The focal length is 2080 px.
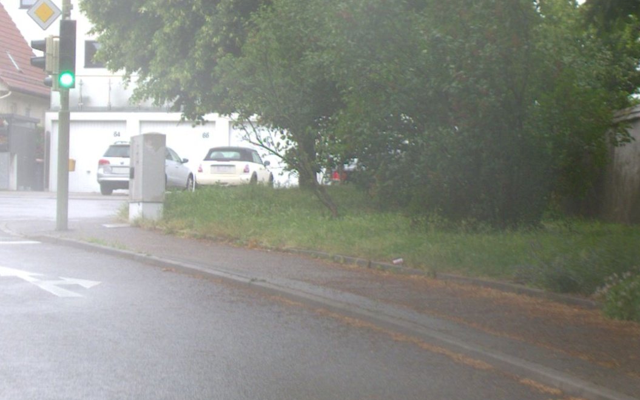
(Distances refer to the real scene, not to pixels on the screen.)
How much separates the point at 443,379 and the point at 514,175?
13.7m

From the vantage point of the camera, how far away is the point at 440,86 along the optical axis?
26190 mm

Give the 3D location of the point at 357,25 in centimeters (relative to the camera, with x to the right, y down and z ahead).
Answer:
(47, -221, 2658)

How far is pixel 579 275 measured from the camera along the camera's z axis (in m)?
18.7

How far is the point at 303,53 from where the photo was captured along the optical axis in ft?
102

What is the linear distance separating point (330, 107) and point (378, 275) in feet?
33.2

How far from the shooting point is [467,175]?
1034 inches

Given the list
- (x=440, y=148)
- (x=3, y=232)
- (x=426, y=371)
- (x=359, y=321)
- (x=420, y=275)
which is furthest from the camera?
(x=3, y=232)

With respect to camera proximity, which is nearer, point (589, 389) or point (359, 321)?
point (589, 389)

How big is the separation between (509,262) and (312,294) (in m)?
2.86

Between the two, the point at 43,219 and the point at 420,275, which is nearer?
the point at 420,275

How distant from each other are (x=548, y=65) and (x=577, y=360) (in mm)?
14082

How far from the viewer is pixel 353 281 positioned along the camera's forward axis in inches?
785

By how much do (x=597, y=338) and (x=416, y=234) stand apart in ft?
31.7

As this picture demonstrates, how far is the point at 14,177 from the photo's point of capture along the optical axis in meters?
60.6

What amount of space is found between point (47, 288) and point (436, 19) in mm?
9913

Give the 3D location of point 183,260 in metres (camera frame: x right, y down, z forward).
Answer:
(-1.59, 0.70, 24.25)

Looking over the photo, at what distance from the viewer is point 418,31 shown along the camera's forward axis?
2680 centimetres

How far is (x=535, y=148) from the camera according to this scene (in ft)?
86.2

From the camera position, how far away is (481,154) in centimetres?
2544

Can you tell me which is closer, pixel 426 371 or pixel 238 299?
pixel 426 371

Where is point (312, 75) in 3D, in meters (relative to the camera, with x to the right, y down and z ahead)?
(-0.11, -1.83, 30.91)

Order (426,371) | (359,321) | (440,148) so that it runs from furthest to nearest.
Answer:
(440,148), (359,321), (426,371)
